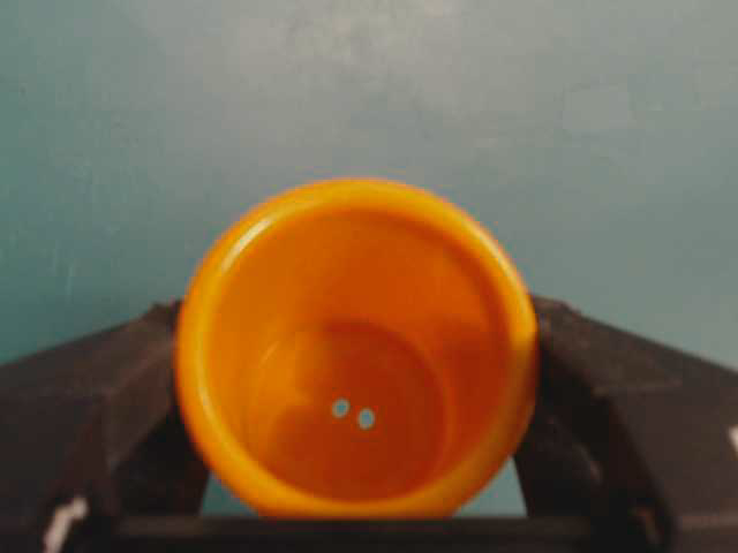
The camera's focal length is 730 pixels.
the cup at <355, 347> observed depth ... 15.6cm
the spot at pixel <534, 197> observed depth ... 23.2cm
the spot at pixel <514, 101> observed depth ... 25.0cm
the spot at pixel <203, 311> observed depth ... 12.0cm
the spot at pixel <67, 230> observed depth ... 22.4cm
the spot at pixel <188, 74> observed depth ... 25.2cm
